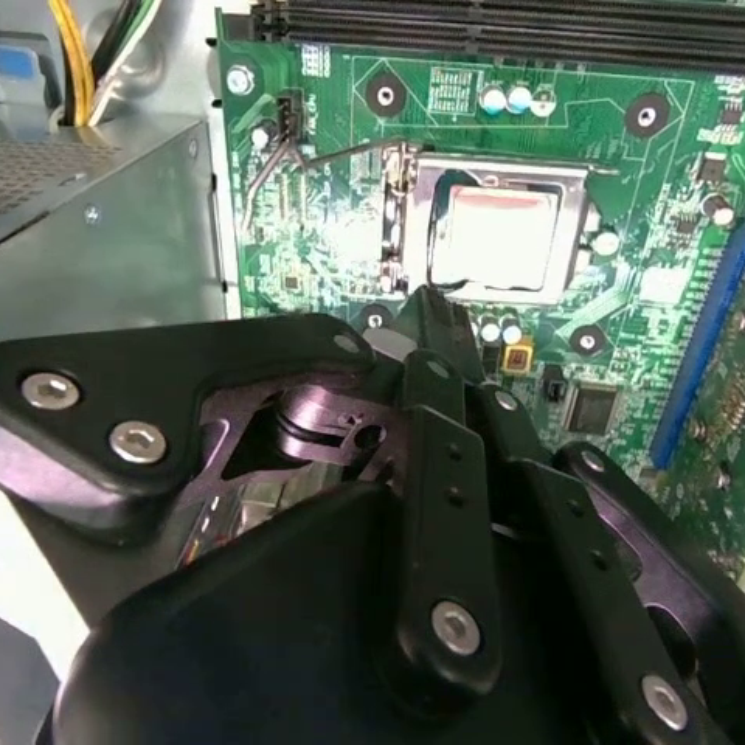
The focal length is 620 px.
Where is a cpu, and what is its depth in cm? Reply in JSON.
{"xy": [498, 236], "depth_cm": 19.2}
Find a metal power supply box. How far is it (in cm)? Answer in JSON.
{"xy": [48, 233], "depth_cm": 12.3}
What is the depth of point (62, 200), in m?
0.129
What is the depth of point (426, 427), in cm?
9.6
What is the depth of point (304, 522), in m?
0.078
